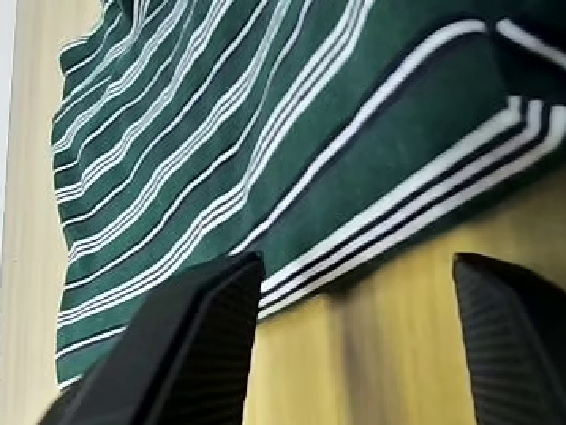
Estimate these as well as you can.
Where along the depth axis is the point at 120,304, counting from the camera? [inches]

About 9.9 inches

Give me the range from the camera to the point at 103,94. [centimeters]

About 30.1 centimeters

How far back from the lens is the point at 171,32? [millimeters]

About 238 millimeters

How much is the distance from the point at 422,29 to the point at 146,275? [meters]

About 0.181 meters

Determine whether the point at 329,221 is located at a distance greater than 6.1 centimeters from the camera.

Yes

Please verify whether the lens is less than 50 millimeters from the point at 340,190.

No

